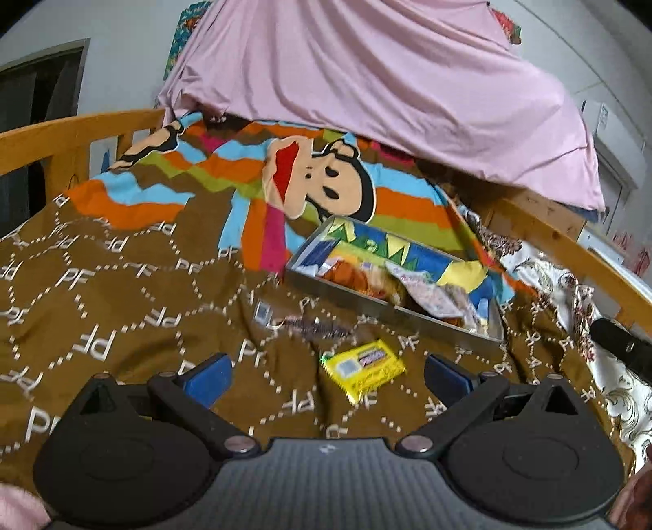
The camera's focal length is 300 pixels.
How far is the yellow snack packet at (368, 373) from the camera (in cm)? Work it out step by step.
Physical size ≈ 5.2 cm
Opposite edges: (351, 349), (378, 387)
Apparent size = sqrt((378 - 351)^2 + (387 - 349)^2) = 47 px
Distance = focal length * physical size / apparent size = 300 * 5.2 / 47 = 33.2 cm
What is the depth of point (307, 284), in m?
0.445
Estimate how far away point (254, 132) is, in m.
0.744
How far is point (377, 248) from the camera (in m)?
0.627
